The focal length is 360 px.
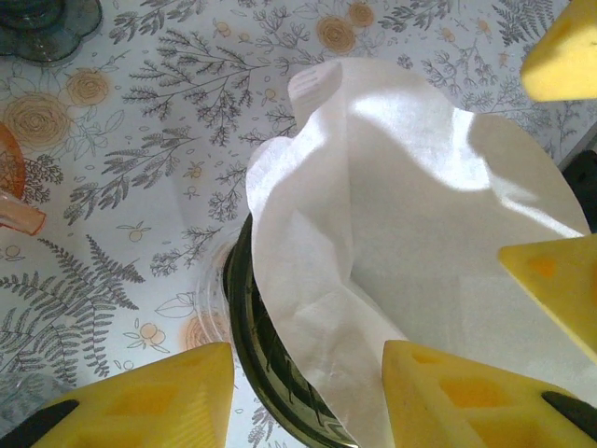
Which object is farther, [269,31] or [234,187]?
[269,31]

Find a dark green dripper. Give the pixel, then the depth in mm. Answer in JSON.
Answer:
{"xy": [270, 364], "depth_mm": 112}

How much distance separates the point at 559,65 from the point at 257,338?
0.12 meters

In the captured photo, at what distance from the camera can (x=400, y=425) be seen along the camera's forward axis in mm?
80

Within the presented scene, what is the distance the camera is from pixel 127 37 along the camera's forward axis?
28.1cm

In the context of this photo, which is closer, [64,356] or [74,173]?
[64,356]

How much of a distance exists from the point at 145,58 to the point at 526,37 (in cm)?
43.5

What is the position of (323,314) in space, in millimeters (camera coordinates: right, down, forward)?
(6, 24, 97)

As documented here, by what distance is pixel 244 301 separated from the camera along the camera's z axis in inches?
4.22

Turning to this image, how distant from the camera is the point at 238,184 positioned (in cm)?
28.8

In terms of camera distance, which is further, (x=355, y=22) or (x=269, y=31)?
(x=355, y=22)

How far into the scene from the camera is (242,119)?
0.982 feet

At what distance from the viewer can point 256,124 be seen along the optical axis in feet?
0.99

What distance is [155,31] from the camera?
289 mm

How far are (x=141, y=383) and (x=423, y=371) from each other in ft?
0.18

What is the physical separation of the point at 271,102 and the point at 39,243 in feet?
0.66

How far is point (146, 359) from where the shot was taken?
9.67 inches

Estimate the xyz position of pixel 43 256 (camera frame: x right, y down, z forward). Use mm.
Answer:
(-170, 21, 237)
